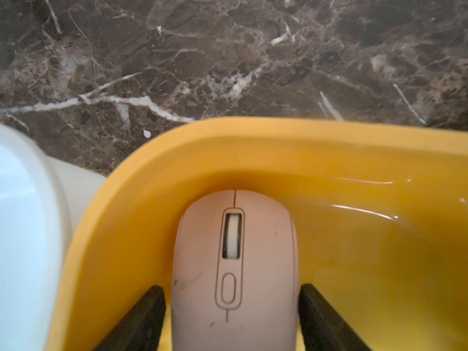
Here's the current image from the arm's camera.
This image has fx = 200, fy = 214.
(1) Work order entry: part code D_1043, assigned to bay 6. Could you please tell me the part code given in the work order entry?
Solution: D_1043
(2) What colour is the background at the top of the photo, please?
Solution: It is dark greyish brown with white veins.
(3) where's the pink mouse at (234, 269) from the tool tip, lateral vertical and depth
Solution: right 0.1cm, up 2.2cm, back 0.5cm
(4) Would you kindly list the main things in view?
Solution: Computer mouse, yellow container, white rounded object, marbled surface, dark gripper fingers
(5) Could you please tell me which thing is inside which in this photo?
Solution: A computer mouse inside a yellow container
